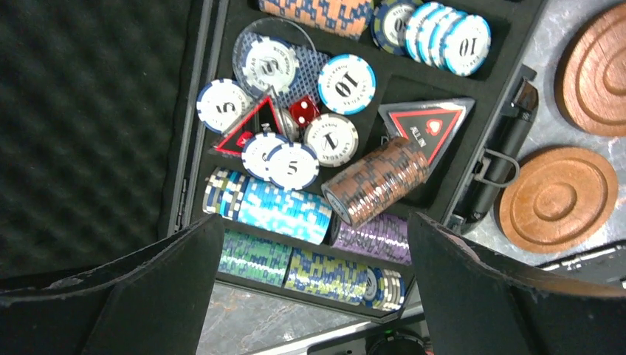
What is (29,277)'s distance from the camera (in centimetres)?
23.1

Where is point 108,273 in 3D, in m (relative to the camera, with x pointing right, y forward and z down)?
(-0.053, 0.080, 0.024)

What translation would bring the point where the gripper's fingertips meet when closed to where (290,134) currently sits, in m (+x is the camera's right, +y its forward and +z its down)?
(-0.018, 0.082, -0.050)

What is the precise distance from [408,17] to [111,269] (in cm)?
22.6

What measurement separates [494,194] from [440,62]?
0.134 m

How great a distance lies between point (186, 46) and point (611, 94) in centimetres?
34.3

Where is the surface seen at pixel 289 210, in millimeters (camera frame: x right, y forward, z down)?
(-22, 241, 24)

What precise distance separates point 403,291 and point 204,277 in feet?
0.658

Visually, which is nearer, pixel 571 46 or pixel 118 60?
pixel 118 60

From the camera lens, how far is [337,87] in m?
0.219

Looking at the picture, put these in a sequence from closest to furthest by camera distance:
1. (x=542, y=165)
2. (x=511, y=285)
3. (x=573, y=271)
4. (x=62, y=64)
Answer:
(x=511, y=285) → (x=62, y=64) → (x=542, y=165) → (x=573, y=271)

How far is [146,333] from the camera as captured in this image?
0.265 ft

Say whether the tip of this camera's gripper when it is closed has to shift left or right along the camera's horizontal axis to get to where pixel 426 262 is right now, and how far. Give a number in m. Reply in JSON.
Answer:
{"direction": "right", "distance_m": 0.044}

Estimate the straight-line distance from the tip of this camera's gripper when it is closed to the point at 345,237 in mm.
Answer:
103

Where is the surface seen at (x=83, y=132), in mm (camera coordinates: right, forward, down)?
(-158, 213, -31)

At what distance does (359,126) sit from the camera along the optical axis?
233 millimetres

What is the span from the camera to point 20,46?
17.9cm

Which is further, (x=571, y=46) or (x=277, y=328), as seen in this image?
(x=277, y=328)

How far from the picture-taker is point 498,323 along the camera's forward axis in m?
0.075

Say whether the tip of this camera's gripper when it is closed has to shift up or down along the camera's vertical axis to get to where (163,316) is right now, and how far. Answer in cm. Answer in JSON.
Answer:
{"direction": "down", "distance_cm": 2.0}

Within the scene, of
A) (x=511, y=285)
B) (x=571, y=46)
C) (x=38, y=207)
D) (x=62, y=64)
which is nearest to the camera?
(x=511, y=285)

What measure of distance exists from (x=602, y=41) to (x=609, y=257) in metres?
0.221

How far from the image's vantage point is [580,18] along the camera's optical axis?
25.6 centimetres

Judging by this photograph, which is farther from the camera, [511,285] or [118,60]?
[118,60]

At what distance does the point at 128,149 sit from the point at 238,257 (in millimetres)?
116

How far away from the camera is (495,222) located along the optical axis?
0.319 metres

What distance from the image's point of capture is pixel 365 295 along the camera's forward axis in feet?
0.922
